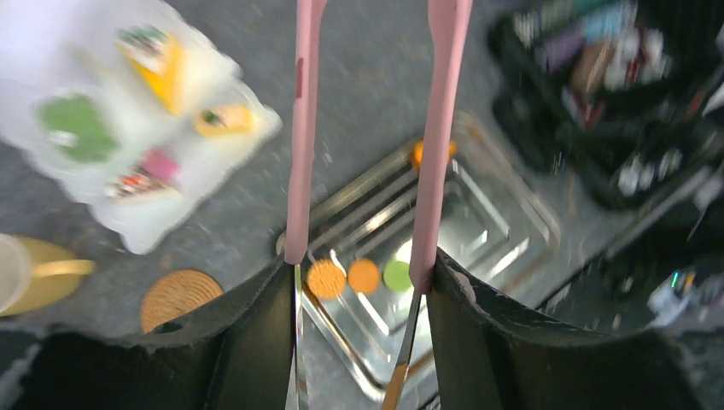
Of the orange coaster at (187, 288) and the dotted orange biscuit at (325, 281), the object located farther from the end-effector's fingertips is the orange coaster.
Since the green biscuit at (395, 275) won't move, the orange coaster at (187, 288) must go to the right in the image to meet it.
